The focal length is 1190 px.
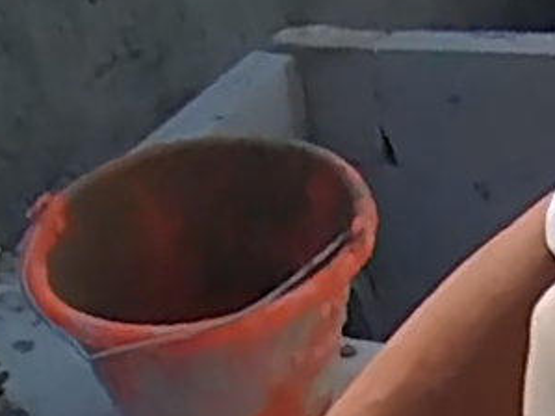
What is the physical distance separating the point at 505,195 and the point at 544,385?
151.9 centimetres

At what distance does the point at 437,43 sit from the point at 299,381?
38.97 inches

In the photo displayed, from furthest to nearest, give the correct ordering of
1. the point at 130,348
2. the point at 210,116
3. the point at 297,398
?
the point at 210,116
the point at 297,398
the point at 130,348

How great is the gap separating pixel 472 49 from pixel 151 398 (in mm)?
1042

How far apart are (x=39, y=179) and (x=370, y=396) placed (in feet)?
5.679

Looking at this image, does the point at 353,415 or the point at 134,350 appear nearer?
the point at 353,415

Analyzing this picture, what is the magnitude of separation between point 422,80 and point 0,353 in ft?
2.845

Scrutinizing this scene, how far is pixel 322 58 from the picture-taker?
175.6 cm

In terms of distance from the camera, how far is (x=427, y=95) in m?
1.698

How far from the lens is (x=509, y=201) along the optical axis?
1786 mm

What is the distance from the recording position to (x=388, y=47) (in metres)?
1.749

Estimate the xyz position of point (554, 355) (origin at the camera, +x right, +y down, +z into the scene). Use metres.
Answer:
(0.067, 0.036, 0.290)

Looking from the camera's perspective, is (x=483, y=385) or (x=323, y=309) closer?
(x=483, y=385)

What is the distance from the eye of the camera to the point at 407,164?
1.726 meters

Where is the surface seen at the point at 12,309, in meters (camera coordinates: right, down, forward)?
(-0.237, 0.090, 1.064)

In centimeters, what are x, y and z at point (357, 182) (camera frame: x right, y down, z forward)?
(5.8, -1.8, 86.8)

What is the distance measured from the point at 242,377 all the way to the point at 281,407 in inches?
2.18

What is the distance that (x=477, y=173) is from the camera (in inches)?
69.02

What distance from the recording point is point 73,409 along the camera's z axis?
0.943m

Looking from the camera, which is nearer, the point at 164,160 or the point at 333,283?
the point at 333,283

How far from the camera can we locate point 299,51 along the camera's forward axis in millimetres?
1767

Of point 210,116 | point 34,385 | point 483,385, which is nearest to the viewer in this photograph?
point 483,385

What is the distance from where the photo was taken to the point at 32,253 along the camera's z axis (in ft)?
2.782
